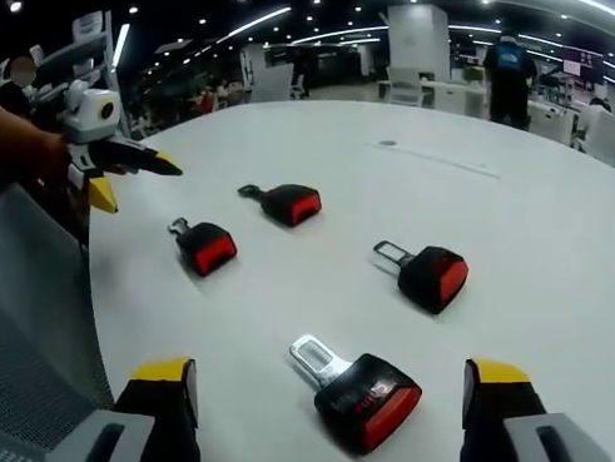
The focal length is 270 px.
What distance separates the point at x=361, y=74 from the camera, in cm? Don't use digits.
Four hundred ninety-eight centimetres.
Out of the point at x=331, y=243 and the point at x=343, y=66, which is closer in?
The point at x=331, y=243.
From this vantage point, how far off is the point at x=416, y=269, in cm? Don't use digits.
Nineteen centimetres.
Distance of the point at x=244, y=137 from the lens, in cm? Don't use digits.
Seventy-nine centimetres.
